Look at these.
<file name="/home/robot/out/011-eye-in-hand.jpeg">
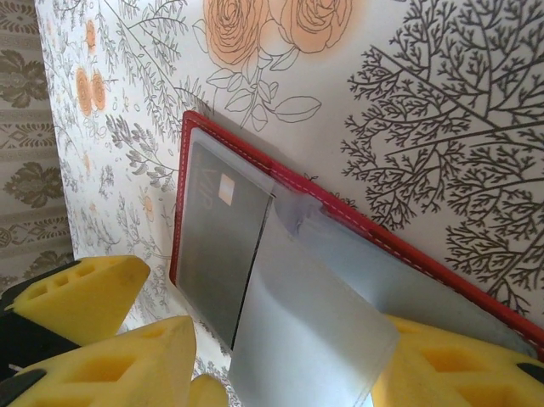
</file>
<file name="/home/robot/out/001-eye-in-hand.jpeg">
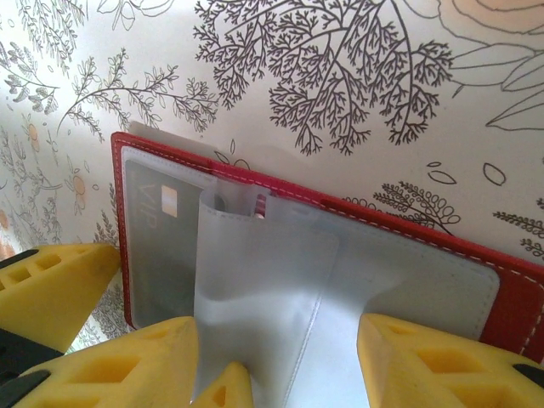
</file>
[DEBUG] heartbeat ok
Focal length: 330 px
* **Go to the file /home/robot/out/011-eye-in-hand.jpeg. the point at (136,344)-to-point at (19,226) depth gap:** 40.1 centimetres.
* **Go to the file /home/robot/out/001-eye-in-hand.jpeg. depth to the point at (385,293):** 8.8 centimetres.
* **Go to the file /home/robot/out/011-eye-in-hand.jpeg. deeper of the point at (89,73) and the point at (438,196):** The point at (89,73).
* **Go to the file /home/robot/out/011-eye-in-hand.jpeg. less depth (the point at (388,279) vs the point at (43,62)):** The point at (388,279).
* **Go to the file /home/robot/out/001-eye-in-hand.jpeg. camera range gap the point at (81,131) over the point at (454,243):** 9.4 centimetres.
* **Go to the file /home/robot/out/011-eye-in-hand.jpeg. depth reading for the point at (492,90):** 6.9 centimetres.
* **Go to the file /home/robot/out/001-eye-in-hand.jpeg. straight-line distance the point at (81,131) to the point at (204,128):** 9.3 centimetres.
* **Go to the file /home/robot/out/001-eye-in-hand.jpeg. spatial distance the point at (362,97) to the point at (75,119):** 15.6 centimetres.
